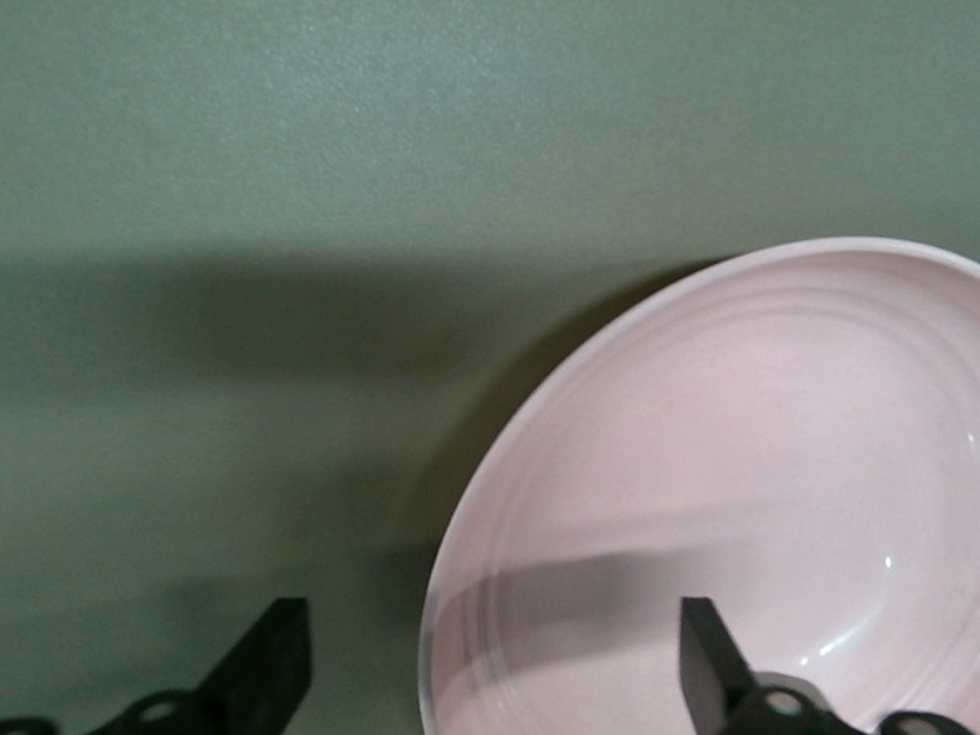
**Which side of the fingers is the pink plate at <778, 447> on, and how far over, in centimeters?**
For the pink plate at <778, 447>: 7.7 cm right.

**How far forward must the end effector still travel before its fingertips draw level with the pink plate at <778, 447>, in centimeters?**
Something like 1.5 cm.

